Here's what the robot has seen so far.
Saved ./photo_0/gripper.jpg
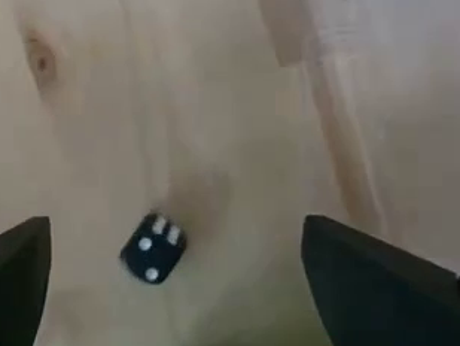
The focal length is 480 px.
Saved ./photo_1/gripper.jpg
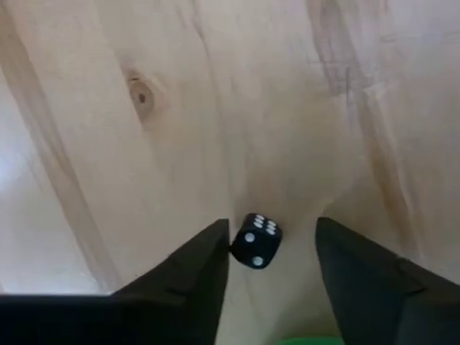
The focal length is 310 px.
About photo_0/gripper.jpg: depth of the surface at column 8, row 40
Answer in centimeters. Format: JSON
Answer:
{"estimate_cm": 12.1}
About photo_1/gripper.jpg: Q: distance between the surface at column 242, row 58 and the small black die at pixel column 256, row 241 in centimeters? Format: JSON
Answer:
{"estimate_cm": 5.5}
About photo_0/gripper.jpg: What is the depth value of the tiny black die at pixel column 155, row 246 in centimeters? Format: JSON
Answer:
{"estimate_cm": 12.3}
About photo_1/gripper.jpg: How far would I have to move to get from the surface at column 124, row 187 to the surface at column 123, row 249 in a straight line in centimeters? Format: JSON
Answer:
{"estimate_cm": 2.4}
